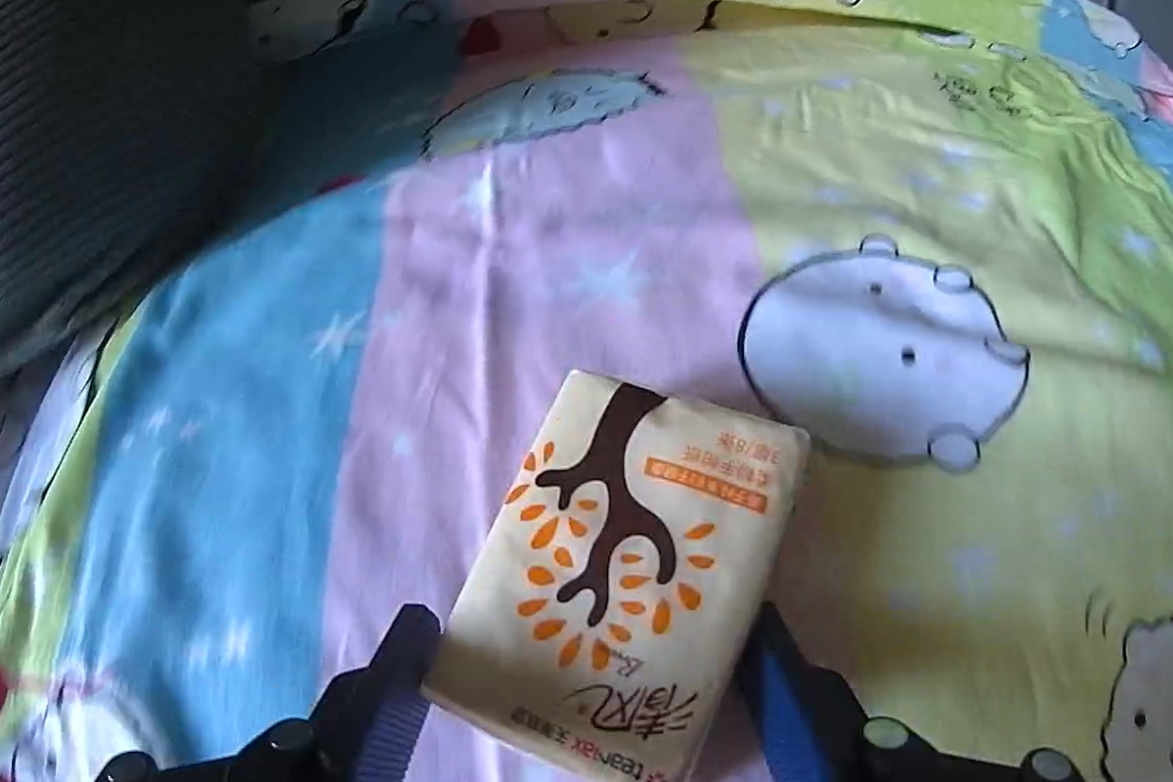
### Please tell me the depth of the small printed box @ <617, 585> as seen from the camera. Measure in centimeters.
10.2

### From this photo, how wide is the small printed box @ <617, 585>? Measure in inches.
1.9

